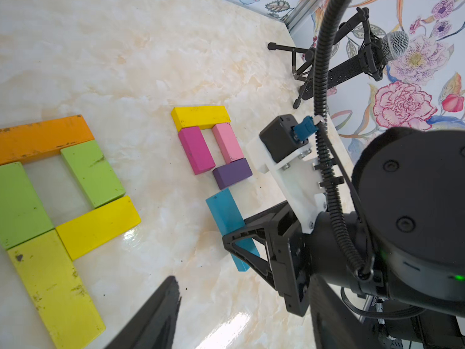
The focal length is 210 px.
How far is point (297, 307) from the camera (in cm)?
15.6
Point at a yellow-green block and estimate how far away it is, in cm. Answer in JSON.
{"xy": [52, 291], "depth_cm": 15.7}
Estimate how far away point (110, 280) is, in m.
0.191
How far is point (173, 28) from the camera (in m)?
0.351
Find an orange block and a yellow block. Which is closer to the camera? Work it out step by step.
Orange block: at (17, 144), depth ≈ 17.2 cm
Yellow block: at (201, 116), depth ≈ 30.3 cm
Depths: 17.2 < 30.3
Closer: orange block
